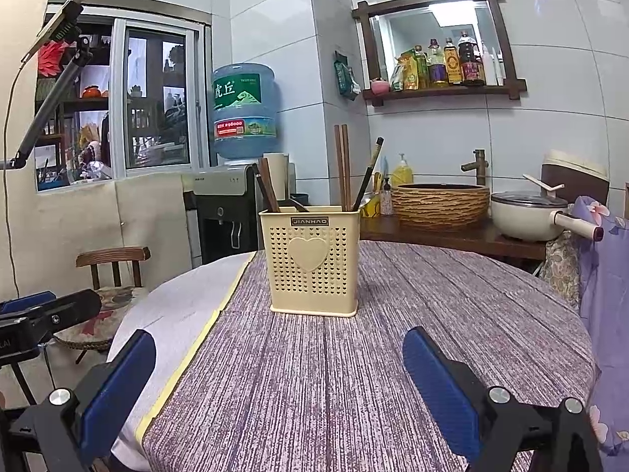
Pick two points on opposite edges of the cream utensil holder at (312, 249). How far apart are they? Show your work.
Actual size ≈ 12.9 cm
Edges: (267, 261), (357, 261)
Size in pixels = 357 - 267 = 90 px
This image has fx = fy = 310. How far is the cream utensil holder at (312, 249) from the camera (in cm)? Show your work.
Distance = focal length * actual size / size in pixels = 310 * 12.9 / 90 = 44.4 cm
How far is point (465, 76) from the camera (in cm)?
93.3
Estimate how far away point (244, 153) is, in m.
1.137
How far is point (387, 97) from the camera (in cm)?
122.5
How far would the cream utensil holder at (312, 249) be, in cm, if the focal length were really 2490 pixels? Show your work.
Distance = focal length * actual size / size in pixels = 2490 * 12.9 / 90 = 356.9 cm
